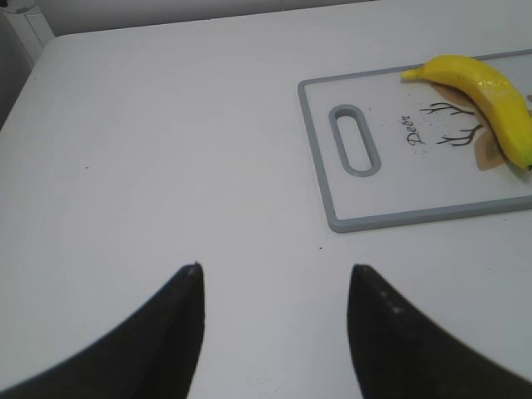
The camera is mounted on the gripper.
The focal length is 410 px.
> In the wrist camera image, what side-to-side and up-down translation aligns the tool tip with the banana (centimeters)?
22.0cm to the right and 3.0cm up
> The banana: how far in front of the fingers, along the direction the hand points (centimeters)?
37.3cm
